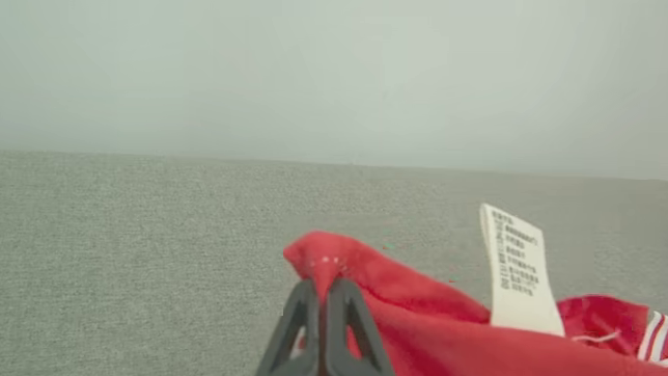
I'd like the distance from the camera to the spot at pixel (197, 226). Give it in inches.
Approximately 10.8 in.
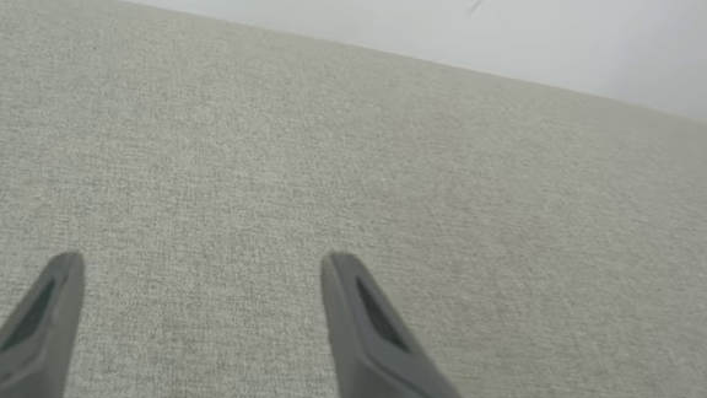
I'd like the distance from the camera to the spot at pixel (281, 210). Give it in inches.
Approximately 8.9 in.
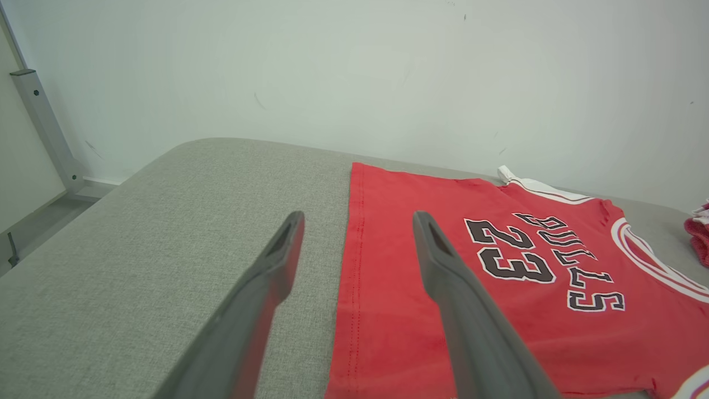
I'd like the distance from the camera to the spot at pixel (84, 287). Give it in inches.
Approximately 8.3 in.
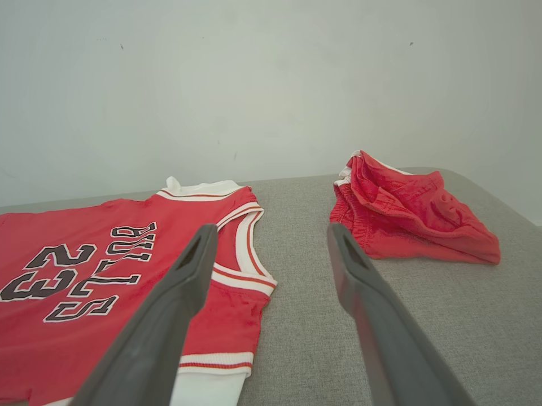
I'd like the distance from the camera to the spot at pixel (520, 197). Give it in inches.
Approximately 26.5 in.
